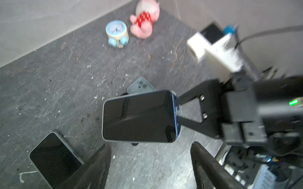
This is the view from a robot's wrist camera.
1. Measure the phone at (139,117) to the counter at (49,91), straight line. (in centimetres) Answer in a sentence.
Measured point to point, the phone at (139,117) and the counter at (49,91) are 37.3 centimetres apart.
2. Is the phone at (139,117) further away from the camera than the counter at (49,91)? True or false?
false
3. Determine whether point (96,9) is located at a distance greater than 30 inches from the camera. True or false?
false
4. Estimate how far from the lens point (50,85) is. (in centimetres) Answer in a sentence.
Point (50,85) appears at a camera distance of 36.6 centimetres.
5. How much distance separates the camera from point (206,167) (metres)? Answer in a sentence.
From the lens, point (206,167) is about 0.070 metres away.
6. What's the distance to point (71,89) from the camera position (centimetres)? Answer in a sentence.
Point (71,89) sits 36.2 centimetres from the camera.
